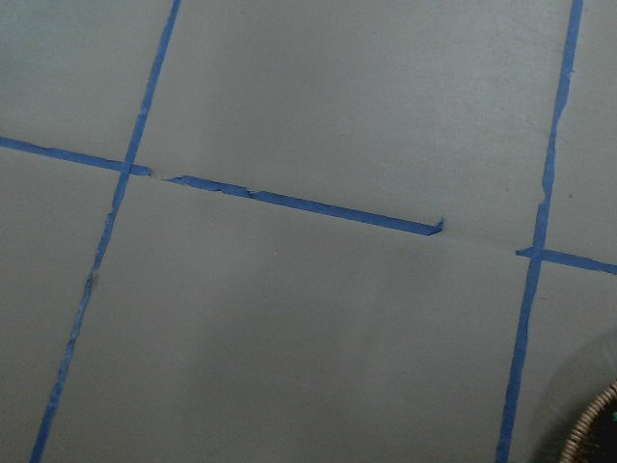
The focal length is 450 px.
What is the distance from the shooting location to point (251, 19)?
1.510 feet

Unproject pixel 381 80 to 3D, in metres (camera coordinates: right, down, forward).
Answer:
(0.070, -0.146, 0.435)

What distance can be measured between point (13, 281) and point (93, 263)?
83mm

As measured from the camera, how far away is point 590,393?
36.8 centimetres

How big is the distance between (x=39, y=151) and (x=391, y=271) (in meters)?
0.375

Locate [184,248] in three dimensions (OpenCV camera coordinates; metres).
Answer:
(-0.119, 0.017, 0.424)

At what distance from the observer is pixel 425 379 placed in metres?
0.383

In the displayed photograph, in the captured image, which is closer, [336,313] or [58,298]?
[336,313]

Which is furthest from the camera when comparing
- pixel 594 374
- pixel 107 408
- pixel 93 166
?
pixel 93 166

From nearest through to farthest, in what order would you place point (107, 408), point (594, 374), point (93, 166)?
point (594, 374) < point (107, 408) < point (93, 166)

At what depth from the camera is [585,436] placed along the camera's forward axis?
33.3cm

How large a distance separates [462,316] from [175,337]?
0.846ft

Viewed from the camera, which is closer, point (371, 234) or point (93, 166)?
point (371, 234)

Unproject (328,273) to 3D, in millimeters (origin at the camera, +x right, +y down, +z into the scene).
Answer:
(17, 40, 407)

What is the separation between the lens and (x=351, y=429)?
381 millimetres

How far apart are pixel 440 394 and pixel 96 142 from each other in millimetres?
406

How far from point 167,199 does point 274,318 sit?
15.6 centimetres

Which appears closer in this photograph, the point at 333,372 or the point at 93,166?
the point at 333,372

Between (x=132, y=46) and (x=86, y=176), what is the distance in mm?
145

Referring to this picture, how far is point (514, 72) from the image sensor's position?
0.423 metres

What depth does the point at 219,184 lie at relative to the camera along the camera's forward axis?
432 mm

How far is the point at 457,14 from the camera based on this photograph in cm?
43.9

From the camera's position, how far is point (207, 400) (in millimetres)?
397
